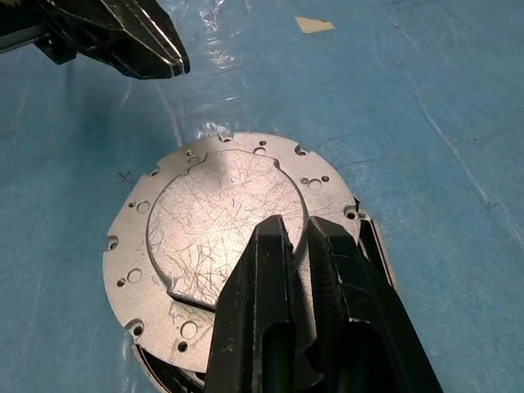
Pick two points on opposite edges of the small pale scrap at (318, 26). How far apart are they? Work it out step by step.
True size ≈ 2.8 cm
Edge pixels: (298, 24), (333, 29)
Apparent size = √((333 - 298)² + (29 - 24)²) = 35 px
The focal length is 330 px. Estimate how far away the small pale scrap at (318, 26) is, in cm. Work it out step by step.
Depth = focal length · true size / apparent size = 330 · 2.8 / 35 = 26.4 cm
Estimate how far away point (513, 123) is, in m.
0.182
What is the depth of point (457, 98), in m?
0.197
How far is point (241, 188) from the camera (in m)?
0.120
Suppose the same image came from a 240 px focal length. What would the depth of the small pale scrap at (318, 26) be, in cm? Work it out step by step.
Depth = focal length · true size / apparent size = 240 · 2.8 / 35 = 19.2 cm
